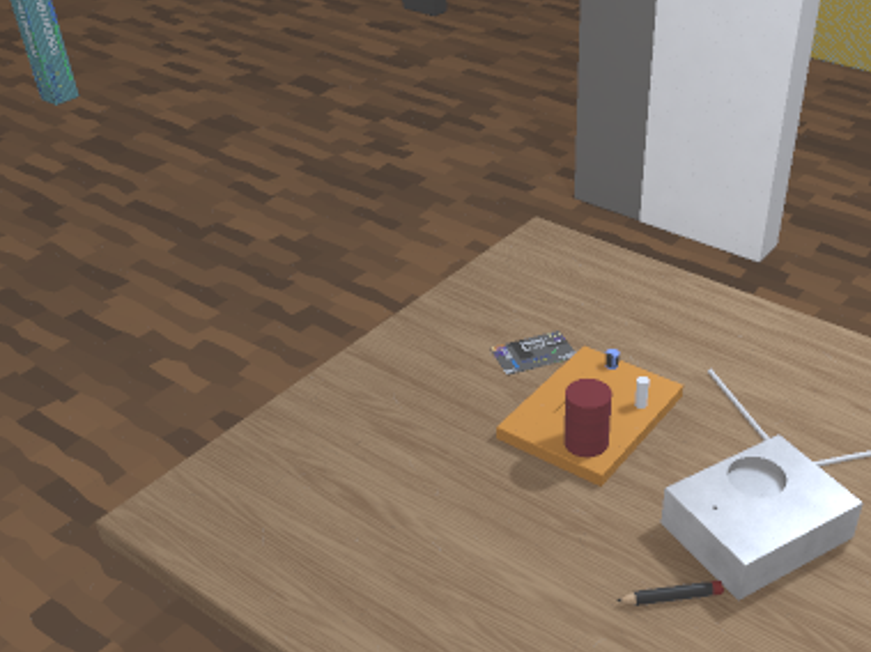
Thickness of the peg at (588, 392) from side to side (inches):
2
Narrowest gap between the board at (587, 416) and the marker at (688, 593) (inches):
5
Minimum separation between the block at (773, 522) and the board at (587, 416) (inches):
3
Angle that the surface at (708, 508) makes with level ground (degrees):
1
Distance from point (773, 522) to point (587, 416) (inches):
8
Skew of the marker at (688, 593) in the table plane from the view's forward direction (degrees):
87
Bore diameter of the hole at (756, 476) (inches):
2
